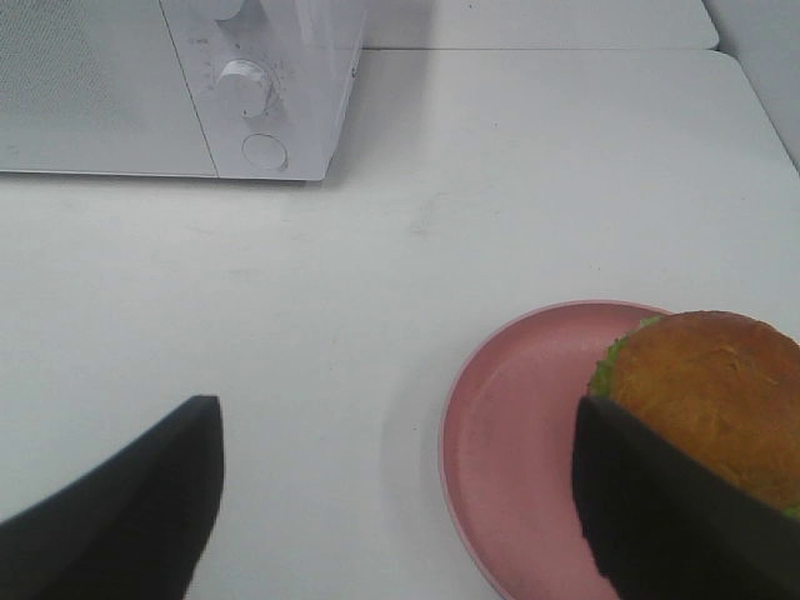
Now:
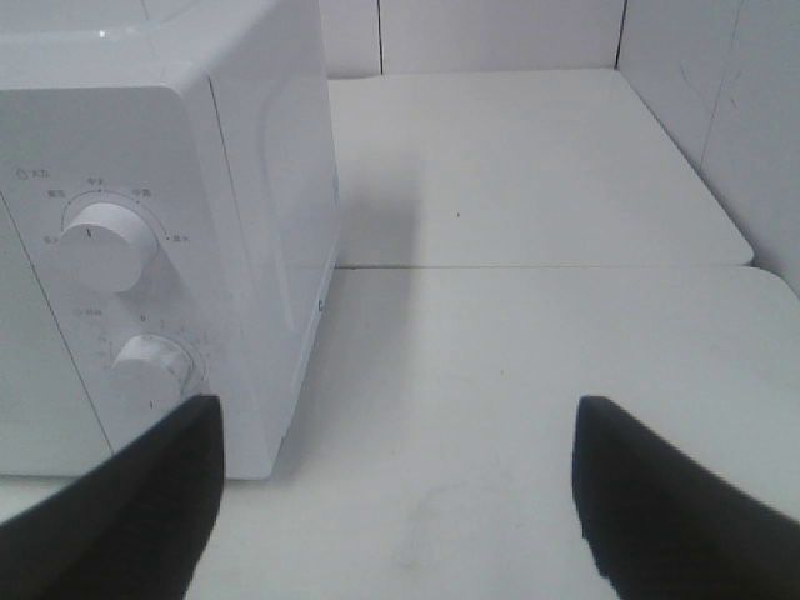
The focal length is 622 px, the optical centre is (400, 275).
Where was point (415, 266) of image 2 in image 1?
[431, 48]
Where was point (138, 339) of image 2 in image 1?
[234, 62]
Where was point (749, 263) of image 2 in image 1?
[714, 47]
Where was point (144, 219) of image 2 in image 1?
out of view
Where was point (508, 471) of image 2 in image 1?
[493, 185]
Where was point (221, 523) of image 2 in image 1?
[291, 211]
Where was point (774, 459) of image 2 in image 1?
[689, 178]
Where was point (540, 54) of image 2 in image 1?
out of view
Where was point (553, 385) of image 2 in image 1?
[534, 133]
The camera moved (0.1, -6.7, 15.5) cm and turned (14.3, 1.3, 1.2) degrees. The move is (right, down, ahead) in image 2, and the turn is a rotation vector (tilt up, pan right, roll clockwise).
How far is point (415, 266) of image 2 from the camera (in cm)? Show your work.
In image 1: (431, 48)
Lens distortion: small
Corrected for the turn = (431, 48) rotated by (-14.3, -1.3, -1.2) degrees = (413, 212)
Shift in y = 212 - 266 = -54 px
Pixels from centre = 212 - 275 = -63 px
Depth = (focal length * move down - pixels from centre * move ahead) / shift = (622 * (-6.7) - (-63) * 15.5) / (-54) = (-4167.4 - (-976.5)) / (-54) = -3190.9 / (-54) = 59.1 cm
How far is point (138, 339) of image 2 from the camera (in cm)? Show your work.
In image 1: (234, 62)
Lens distortion: small
Corrected for the turn = (234, 62) rotated by (-14.3, -1.3, -1.2) degrees = (225, 228)
Shift in y = 228 - 339 = -111 px
Pixels from centre = 228 - 275 = -47 px
Depth = (focal length * move down - pixels from centre * move ahead) / shift = (622 * (-6.7) - (-47) * 15.5) / (-111) = (-4167.4 - (-728.5)) / (-111) = -3438.9 / (-111) = 31.0 cm
